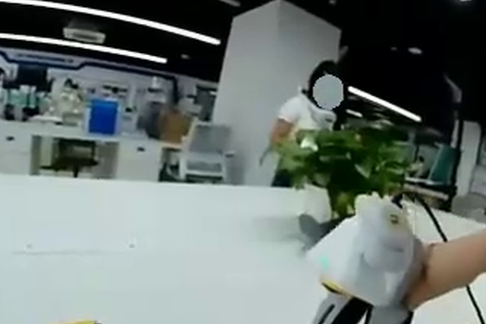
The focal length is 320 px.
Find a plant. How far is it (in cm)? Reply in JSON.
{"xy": [354, 162], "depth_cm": 74.3}
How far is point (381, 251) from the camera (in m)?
0.209
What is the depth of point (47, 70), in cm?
396.9
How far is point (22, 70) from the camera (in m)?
3.625
